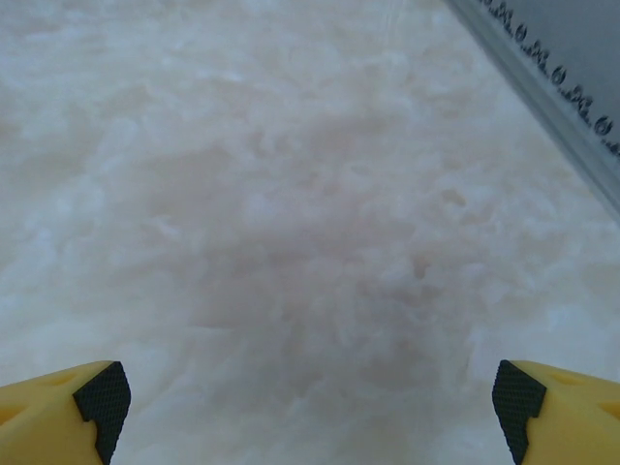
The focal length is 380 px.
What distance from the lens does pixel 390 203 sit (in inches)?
8.38

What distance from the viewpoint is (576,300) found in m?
0.187

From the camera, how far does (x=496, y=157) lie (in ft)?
0.755

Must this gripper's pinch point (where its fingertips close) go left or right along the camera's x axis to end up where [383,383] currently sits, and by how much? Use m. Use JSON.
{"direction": "right", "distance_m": 0.032}

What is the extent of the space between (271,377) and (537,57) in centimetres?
33.5

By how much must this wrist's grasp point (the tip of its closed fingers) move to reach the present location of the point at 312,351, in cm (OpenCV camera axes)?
(0.0, 1.7, 8.0)

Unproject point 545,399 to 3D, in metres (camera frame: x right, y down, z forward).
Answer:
(0.047, 0.032, 0.075)

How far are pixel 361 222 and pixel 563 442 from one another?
0.145 meters

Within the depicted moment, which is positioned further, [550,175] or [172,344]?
[550,175]

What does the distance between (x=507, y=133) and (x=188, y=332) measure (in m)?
0.221

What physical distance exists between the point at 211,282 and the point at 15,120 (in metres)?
0.176

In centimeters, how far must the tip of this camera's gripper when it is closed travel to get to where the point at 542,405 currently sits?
4.9

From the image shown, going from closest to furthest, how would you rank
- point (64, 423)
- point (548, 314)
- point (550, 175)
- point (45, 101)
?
point (64, 423) → point (548, 314) → point (550, 175) → point (45, 101)

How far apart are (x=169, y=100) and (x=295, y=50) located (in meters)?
0.098

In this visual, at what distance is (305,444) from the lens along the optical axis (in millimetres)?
156

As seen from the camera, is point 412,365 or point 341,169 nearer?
point 412,365

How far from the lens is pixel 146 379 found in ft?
0.548

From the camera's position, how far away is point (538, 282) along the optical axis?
0.191 meters

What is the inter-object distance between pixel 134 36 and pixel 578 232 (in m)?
0.324

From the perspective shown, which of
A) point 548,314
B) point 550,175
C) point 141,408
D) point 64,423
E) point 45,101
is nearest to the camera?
point 64,423

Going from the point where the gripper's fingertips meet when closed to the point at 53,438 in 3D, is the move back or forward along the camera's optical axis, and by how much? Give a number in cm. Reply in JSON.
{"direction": "back", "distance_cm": 2.4}

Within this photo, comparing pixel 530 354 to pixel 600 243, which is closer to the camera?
pixel 530 354

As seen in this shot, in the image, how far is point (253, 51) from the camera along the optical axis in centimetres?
27.5

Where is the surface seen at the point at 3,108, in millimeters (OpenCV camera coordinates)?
(-199, -84, 245)

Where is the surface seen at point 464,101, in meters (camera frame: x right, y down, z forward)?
(0.103, -0.090, 0.253)

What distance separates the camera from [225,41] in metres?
0.280

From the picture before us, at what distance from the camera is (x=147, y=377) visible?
6.59 inches
